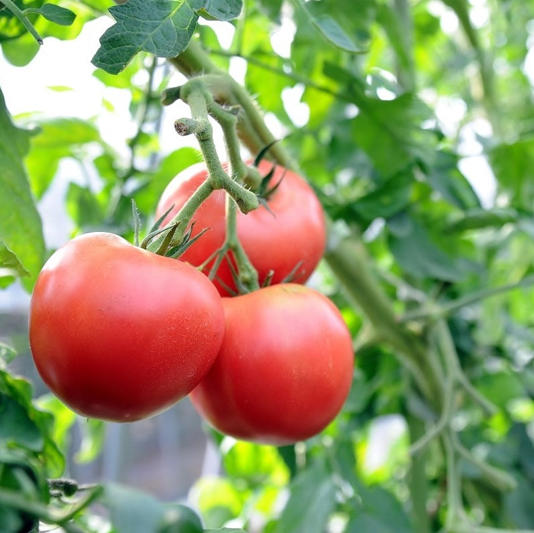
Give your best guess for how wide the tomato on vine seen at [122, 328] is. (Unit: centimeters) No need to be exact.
7 cm.

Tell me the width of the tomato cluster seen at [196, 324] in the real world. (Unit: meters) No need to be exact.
0.12 m.

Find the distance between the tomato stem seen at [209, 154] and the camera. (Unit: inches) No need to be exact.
15 in.

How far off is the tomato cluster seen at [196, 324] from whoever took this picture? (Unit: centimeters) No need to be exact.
37 cm.

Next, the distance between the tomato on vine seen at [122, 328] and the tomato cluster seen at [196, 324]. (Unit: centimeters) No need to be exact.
3 cm.

